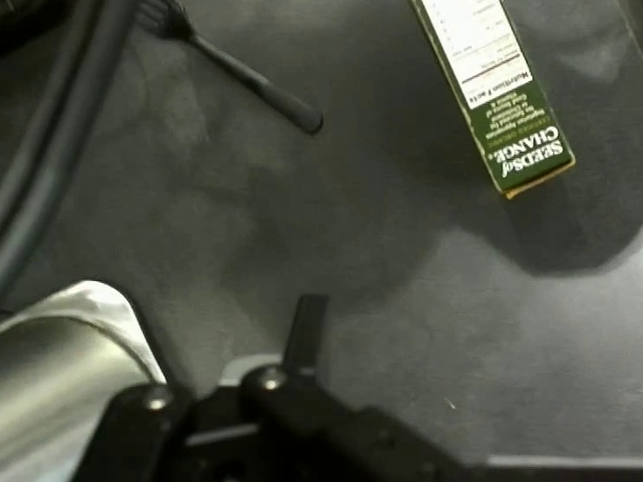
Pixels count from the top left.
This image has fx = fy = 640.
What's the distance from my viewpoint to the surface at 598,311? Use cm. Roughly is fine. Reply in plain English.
The camera sees the surface at 598,311 at a depth of 37 cm.

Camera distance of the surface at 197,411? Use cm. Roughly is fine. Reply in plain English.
The picture puts the surface at 197,411 at a depth of 11 cm.

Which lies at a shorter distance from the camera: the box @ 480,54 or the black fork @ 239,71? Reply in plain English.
Of the box @ 480,54 and the black fork @ 239,71, the one in front from the camera's view is the box.

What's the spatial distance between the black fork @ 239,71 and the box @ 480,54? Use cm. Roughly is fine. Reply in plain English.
The actual distance between the black fork @ 239,71 and the box @ 480,54 is close to 15 cm.

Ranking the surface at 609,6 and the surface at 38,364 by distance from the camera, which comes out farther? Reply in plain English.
Of the surface at 609,6 and the surface at 38,364, the more remote from the camera is the surface at 38,364.

